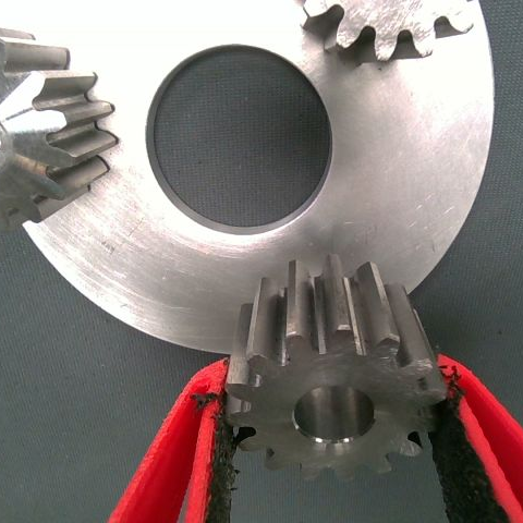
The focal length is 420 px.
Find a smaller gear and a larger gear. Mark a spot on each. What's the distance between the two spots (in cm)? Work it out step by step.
Smaller gear: pixel (389, 16), depth ~ 7.8 cm
Larger gear: pixel (333, 380), depth ~ 7.6 cm
Offset across the image ~ 6.8 cm
Depth offset = 7.8 - 7.6 = 0.2 cm
Distance = sqrt(offset across the image**2 + depth offset**2) = sqrt(6.8**2 + 0.2**2) = 6.8 cm
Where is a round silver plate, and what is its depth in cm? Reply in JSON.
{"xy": [173, 272], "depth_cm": 12.9}
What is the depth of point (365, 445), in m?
0.084
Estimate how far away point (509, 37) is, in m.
0.109
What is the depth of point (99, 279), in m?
0.129
